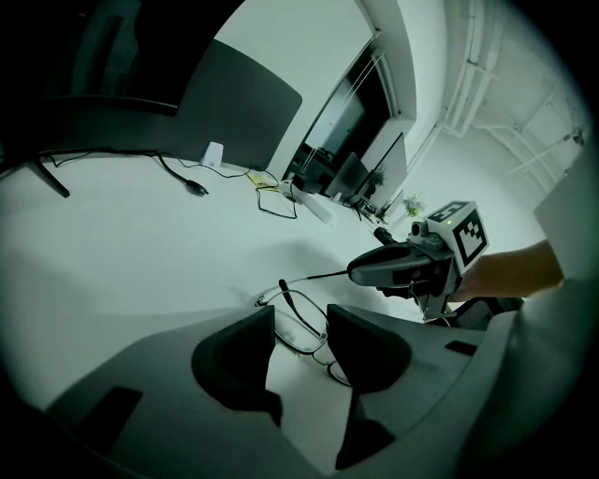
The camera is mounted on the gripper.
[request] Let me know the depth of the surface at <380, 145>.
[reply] Around 44.6 inches.
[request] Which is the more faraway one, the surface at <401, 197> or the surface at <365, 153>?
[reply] The surface at <401, 197>.
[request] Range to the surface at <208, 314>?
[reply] Around 3.8 inches.
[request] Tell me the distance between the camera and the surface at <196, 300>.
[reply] Around 3.8 inches.
